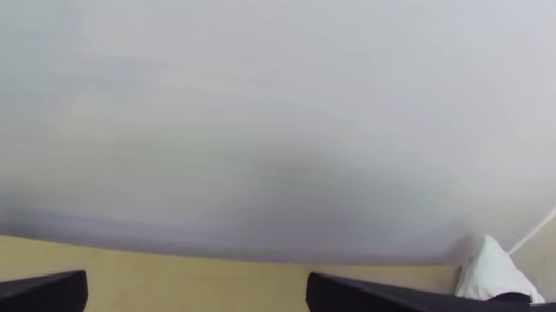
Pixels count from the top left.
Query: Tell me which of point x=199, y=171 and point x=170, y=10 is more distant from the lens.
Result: point x=199, y=171
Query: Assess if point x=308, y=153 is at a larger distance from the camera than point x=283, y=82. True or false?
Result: True.
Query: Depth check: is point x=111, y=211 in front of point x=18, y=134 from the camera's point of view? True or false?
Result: False.
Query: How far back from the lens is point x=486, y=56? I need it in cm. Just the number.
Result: 44.8
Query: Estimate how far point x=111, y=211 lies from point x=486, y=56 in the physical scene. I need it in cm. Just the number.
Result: 59.3
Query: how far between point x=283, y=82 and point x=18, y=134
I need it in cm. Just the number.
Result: 32.3
